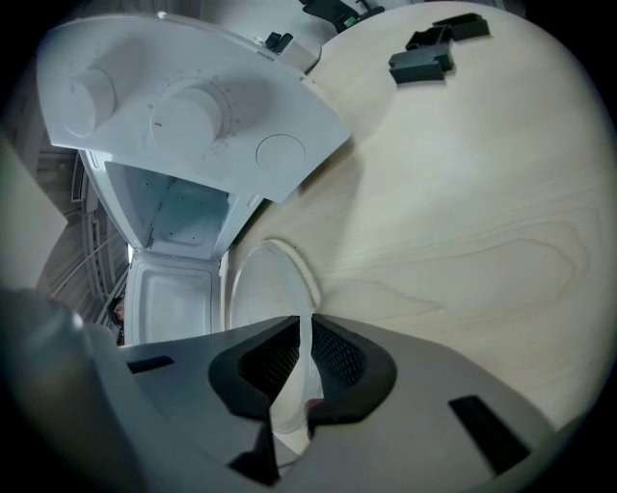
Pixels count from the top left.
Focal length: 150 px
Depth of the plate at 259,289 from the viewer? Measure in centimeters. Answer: 19 centimeters
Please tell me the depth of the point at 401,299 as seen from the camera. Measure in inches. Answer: 3 inches
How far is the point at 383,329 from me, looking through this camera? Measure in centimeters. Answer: 7 centimeters
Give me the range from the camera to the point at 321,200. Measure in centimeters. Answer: 13 centimeters
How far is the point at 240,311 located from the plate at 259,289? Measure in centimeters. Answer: 8 centimeters
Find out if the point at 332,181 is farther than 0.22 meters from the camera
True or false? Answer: false
